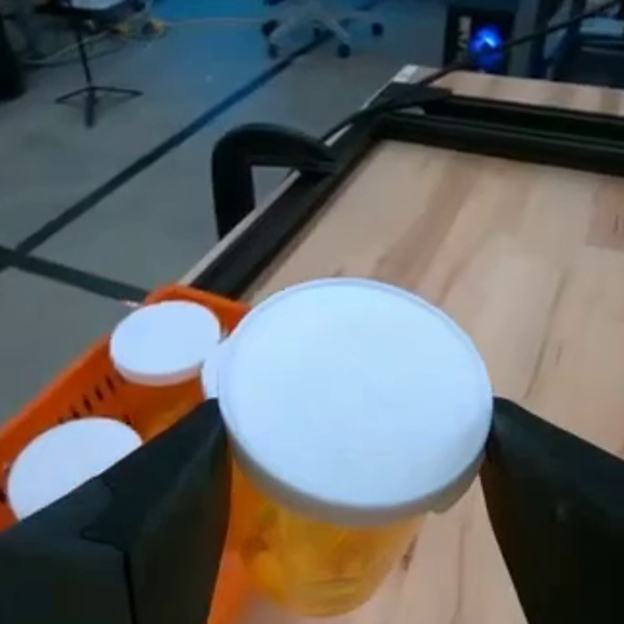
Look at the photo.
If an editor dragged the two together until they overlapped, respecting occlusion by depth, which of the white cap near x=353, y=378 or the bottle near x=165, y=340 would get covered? the bottle
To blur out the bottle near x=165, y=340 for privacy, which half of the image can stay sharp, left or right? right
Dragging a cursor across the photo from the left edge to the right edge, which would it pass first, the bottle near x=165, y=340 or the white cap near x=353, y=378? the bottle
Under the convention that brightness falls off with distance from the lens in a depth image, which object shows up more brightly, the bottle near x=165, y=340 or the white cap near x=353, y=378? the white cap
